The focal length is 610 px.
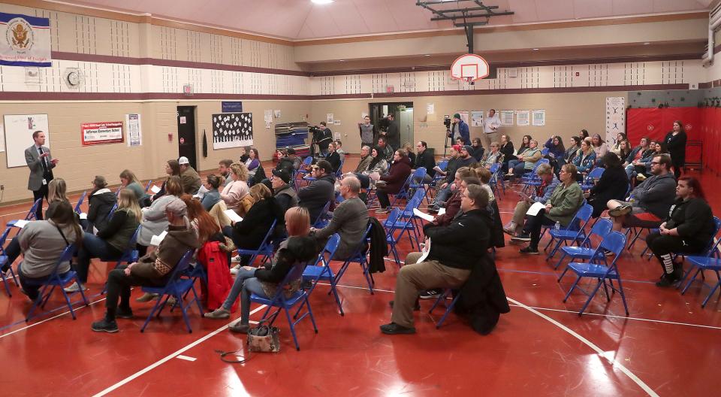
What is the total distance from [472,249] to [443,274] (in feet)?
1.06

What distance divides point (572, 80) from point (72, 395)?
1848cm

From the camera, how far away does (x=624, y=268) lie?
7270 millimetres

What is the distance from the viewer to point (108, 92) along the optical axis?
14.9 metres

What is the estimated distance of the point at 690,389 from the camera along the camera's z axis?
4199 millimetres

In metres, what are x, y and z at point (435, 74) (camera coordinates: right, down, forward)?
(2.61, -4.32, 21.52)

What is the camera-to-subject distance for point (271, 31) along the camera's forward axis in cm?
2028

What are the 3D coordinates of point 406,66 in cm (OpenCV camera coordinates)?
(164, -468, 2181)

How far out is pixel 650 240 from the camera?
21.8ft

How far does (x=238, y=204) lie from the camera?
7.58m

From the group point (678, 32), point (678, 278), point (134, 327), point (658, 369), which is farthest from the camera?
point (678, 32)

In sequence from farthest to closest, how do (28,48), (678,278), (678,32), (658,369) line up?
(678,32) > (28,48) > (678,278) > (658,369)

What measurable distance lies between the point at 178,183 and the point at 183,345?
2315 millimetres

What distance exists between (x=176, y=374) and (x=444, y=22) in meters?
17.0

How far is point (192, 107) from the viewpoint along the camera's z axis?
17.7 m

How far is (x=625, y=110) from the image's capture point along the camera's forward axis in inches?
751

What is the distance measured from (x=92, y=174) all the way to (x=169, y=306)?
9950 mm

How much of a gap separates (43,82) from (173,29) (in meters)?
4.27

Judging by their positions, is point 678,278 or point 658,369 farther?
point 678,278

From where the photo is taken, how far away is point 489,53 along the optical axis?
2025cm

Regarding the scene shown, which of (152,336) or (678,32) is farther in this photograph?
(678,32)

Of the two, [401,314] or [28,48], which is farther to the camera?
[28,48]

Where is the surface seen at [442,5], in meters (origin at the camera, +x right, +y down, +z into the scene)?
(2.41, -5.65, 18.05)
